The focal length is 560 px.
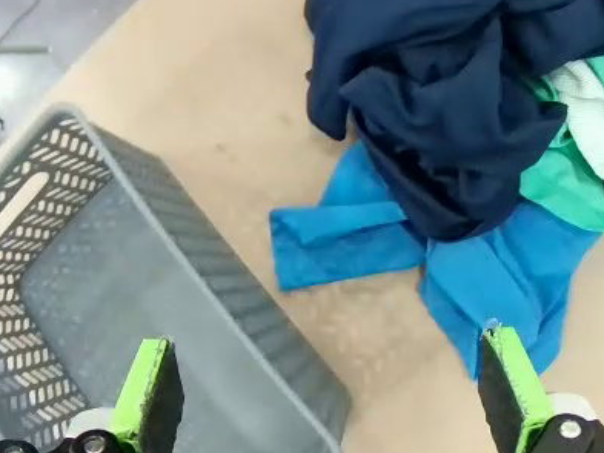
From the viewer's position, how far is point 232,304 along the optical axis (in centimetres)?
35.1

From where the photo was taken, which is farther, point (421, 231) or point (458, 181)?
point (421, 231)

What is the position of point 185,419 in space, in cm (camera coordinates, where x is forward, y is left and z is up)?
(45.3, 10.2, -16.6)

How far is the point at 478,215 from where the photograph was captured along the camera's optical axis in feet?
1.036

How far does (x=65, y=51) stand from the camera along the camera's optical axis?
150.6 centimetres

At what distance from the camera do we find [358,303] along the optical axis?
1.400 ft

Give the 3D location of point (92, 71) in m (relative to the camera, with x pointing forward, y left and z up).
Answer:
(0.486, 0.199, 0.142)

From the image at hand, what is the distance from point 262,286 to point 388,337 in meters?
0.107

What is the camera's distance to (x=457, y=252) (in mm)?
356

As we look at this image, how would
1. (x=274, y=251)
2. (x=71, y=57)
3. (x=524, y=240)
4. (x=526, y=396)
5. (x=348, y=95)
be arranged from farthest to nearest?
(x=71, y=57), (x=274, y=251), (x=524, y=240), (x=348, y=95), (x=526, y=396)

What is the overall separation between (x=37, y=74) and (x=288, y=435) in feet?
4.890

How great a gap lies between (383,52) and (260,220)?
0.639 ft

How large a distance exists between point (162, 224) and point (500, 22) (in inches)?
8.89

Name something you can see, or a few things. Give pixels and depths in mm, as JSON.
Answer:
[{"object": "grey plastic lattice basket", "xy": [40, 220], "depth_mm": 445}]

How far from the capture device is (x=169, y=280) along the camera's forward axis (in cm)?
45.7

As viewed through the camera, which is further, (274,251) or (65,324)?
(65,324)

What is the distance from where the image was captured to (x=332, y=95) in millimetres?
325

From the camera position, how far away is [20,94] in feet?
5.054
